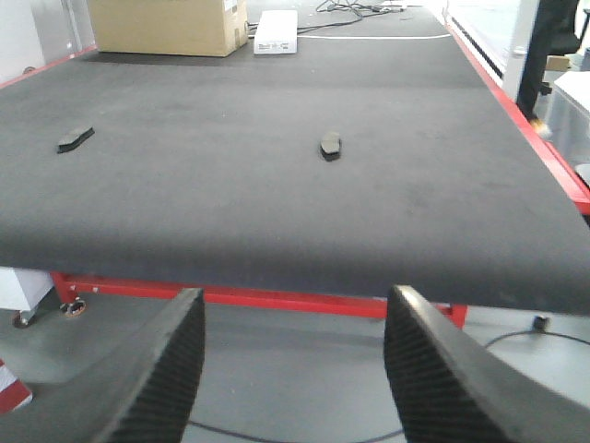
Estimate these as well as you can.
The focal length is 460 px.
**Question:** I'm trying to figure out if the surface at (x=303, y=75) or the surface at (x=372, y=50) is closer to the camera. Which?
**Answer:** the surface at (x=303, y=75)

**Question:** Tell me how much more distant the surface at (x=373, y=327) is than the surface at (x=112, y=199). Use feet.
**Answer:** roughly 2.6 ft

**Question:** Quick one: depth of the surface at (x=379, y=380)? Use feet.
**Answer:** roughly 4.3 ft

**Question:** In terms of distance to the camera, which is greater: the surface at (x=475, y=181) or the surface at (x=234, y=363)?
**Answer:** the surface at (x=234, y=363)

**Question:** I'm wondering how far the surface at (x=234, y=363) is from the surface at (x=112, y=199). Use feet.
**Answer:** roughly 2.8 ft

